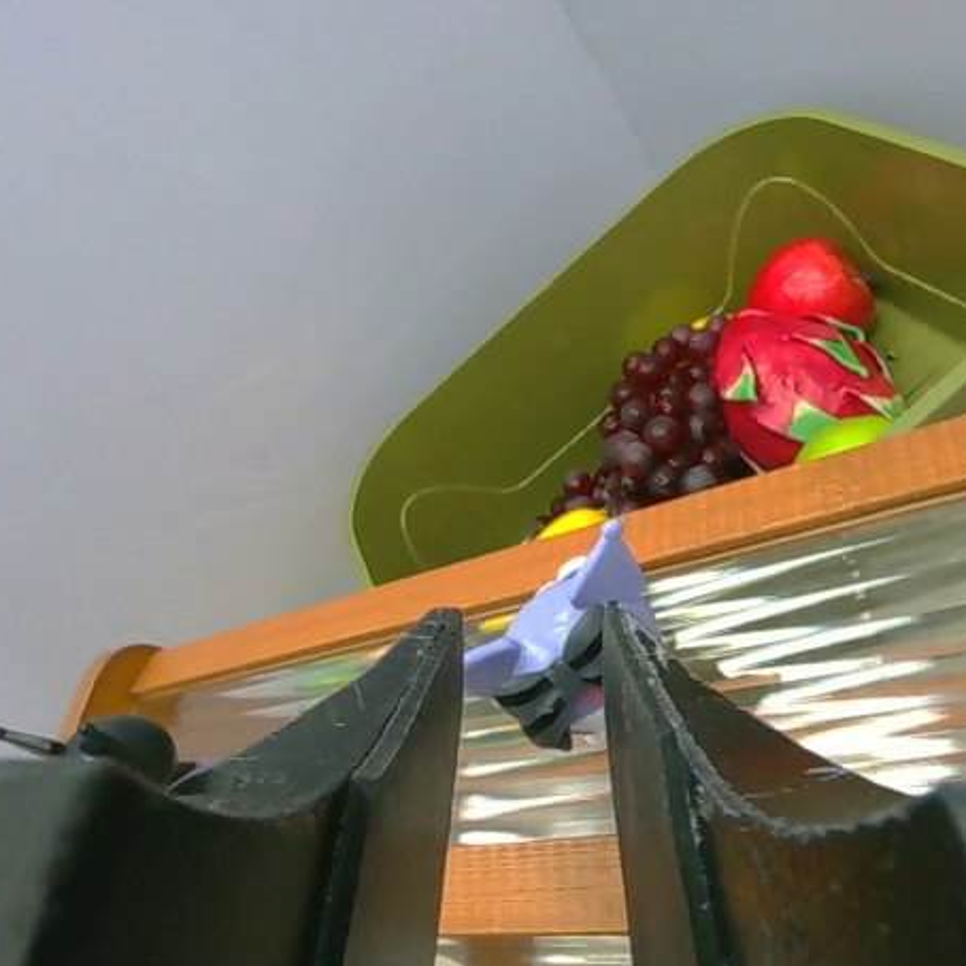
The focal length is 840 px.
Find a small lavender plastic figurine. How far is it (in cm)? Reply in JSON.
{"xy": [545, 671], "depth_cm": 16.4}
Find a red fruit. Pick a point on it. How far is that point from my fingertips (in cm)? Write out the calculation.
Where the fingertips would meet: pixel (528, 624), depth: about 14.9 cm
Red fruit: pixel (809, 277), depth: about 51.1 cm
Forward = object depth - fingertip depth = 51.1 - 14.9 = 36.2 cm
Right of the fingertips: about 16.9 cm
Down from the fingertips: about -16.9 cm
Straight-line distance = sqrt(forward^2 + right^2 + down^2) = sqrt(36.2^2 + 16.9^2 + (-16.9)^2) = 43.4 cm
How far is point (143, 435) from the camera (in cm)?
53.9
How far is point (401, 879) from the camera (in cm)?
8.0
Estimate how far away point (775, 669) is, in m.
0.18
